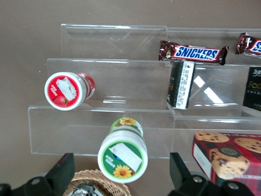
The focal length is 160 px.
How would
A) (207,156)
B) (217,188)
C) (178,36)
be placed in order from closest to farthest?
(217,188)
(207,156)
(178,36)

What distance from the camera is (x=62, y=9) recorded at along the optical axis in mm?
376

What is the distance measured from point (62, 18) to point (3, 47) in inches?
6.32

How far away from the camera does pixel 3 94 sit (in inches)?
16.06

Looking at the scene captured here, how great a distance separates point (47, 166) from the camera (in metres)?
0.432

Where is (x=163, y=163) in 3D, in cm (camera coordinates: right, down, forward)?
(8.6, 16.9, 42.1)

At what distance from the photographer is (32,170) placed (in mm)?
435

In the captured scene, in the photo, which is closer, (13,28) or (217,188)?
(217,188)

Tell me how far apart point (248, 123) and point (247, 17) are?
26.4 centimetres

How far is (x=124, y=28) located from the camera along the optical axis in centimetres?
37.7

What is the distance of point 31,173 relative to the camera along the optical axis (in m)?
0.436

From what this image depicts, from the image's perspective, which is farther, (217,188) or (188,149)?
(188,149)

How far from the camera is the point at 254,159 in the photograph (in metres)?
0.177

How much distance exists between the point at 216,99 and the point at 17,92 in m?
0.485

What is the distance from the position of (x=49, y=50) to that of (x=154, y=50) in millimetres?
251

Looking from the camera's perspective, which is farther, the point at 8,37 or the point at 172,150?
the point at 8,37

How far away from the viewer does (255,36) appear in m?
0.369

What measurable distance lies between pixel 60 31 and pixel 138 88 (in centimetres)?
22.6

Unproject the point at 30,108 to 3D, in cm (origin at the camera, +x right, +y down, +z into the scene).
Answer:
(-15.5, 1.7, 25.3)

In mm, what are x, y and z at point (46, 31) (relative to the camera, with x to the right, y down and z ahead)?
(-199, -156, 384)

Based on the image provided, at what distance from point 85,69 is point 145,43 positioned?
15.5cm

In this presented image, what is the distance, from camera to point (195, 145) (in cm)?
23.8

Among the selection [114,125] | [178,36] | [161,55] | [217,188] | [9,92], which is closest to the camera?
[217,188]
